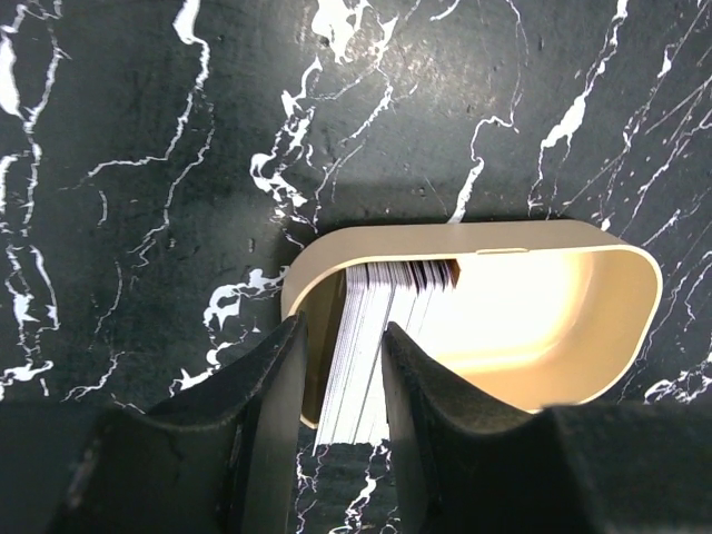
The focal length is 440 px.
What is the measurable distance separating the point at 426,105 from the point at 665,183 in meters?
0.151

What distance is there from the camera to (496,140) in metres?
0.210

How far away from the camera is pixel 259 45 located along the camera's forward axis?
17.3cm

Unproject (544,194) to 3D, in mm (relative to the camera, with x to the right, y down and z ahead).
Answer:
(103, -40, 229)

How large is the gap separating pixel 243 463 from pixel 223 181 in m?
0.154

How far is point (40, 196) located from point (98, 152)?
32 mm

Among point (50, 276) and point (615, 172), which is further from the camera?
point (615, 172)

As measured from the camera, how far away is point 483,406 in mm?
74

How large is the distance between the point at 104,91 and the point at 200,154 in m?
0.042

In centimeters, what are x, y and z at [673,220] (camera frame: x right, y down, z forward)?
(19.1, -2.9, 25.4)

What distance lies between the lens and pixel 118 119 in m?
0.175

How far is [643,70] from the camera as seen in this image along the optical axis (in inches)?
8.19

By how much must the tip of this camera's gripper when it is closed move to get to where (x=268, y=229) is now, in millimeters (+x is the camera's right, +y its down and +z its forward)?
(-36, -38, 59)

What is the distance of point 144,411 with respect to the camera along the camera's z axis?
0.243m

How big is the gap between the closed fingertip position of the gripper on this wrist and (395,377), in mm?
52

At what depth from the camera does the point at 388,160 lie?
0.671 feet

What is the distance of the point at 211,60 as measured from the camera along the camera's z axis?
17.2 centimetres

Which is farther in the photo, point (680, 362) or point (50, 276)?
point (680, 362)

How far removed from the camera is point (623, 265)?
0.744ft

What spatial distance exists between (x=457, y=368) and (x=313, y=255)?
0.124 meters

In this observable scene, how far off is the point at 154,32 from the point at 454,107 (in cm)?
12.8

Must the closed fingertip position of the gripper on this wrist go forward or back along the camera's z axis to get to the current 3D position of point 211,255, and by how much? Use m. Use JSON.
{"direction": "forward", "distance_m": 0.060}

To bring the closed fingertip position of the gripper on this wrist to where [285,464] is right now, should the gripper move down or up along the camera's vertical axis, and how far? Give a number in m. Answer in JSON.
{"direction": "down", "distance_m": 0.026}

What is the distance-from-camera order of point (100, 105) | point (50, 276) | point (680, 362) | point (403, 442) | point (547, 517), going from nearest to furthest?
point (547, 517)
point (403, 442)
point (100, 105)
point (50, 276)
point (680, 362)

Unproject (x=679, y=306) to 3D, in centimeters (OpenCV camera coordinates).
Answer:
(22.0, 2.4, 28.7)

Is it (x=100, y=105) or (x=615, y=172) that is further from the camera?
(x=615, y=172)

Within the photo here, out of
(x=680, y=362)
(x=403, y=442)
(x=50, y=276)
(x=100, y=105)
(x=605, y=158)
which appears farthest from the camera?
(x=680, y=362)
